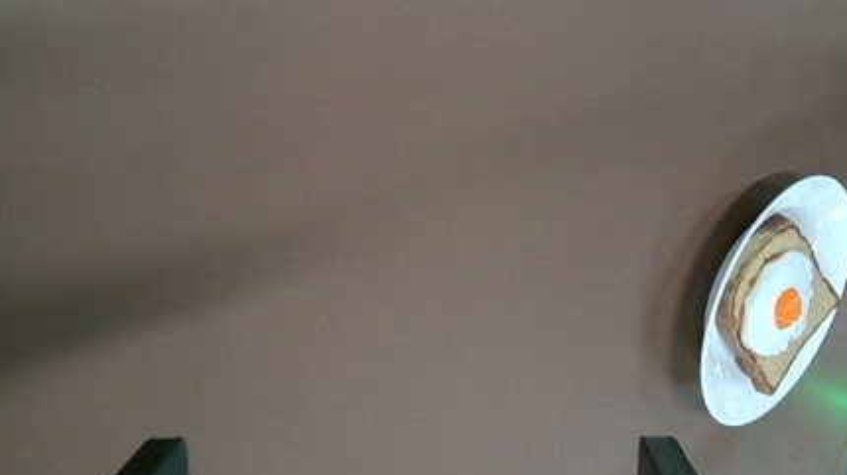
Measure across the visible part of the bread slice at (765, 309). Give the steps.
Actual size ~ 10.7 cm
Edge pixels: (736, 352), (810, 248)
Size in pixels = sqrt((810 - 736)**2 + (352 - 248)**2) = 128 px
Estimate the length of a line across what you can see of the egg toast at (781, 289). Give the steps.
Actual size ~ 10.8 cm
Edge pixels: (735, 353), (811, 248)
Size in pixels = sqrt((811 - 735)**2 + (353 - 248)**2) = 130 px
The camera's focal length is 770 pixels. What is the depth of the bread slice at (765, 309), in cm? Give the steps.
Distance from the camera = focal length * actual size / size in pixels = 770 * 10.7 / 128 = 64.4 cm
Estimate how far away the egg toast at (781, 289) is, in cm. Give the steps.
Distance from the camera = focal length * actual size / size in pixels = 770 * 10.8 / 130 = 64.0 cm
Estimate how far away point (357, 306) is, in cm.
38.4
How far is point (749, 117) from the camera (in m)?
0.578
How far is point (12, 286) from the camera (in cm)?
27.8
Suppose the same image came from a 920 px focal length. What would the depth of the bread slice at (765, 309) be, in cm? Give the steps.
Distance from the camera = focal length * actual size / size in pixels = 920 * 10.7 / 128 = 76.9 cm
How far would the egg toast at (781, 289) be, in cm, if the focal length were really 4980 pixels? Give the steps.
Distance from the camera = focal length * actual size / size in pixels = 4980 * 10.8 / 130 = 413.7 cm
